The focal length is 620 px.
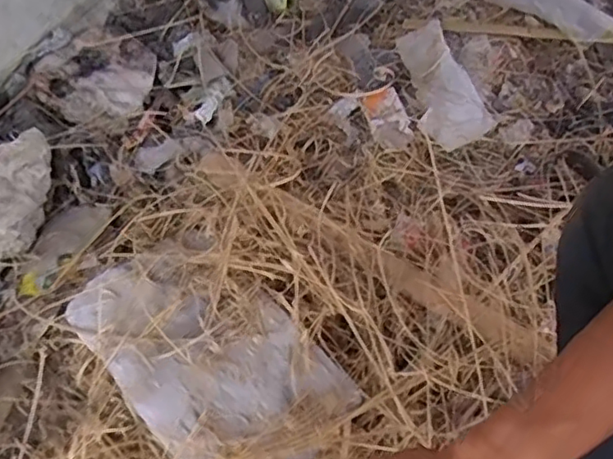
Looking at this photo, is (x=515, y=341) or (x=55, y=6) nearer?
(x=515, y=341)

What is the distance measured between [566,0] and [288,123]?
557mm

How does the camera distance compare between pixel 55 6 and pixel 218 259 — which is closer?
pixel 218 259

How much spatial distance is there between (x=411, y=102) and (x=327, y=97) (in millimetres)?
140

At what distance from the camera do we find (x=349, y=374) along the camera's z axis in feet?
2.450

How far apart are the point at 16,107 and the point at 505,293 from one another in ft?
2.787

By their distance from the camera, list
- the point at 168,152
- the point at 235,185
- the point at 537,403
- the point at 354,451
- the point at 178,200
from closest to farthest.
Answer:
1. the point at 537,403
2. the point at 354,451
3. the point at 235,185
4. the point at 178,200
5. the point at 168,152

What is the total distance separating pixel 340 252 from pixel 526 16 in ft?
2.054

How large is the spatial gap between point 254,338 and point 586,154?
0.565 m

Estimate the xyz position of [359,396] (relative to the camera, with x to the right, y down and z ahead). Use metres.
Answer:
(0.063, 0.194, 0.714)

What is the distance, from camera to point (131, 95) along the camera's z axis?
3.600 feet

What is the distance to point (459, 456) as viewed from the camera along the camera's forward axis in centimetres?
39.1

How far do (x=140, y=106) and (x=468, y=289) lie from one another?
65.8cm

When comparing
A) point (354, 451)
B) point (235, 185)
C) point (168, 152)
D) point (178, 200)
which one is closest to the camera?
point (354, 451)

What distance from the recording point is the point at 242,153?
3.167 feet

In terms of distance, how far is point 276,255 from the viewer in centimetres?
76.8

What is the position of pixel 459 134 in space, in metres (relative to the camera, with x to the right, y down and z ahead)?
(0.243, -0.152, 0.964)

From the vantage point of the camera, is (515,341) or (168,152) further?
(168,152)

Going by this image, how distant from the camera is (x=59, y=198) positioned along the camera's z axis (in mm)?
1044

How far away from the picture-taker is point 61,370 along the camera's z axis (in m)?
0.839

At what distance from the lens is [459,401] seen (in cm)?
73.1

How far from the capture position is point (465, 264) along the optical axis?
75.4 centimetres

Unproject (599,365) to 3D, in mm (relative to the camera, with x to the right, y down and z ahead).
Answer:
(185, 86, 372)
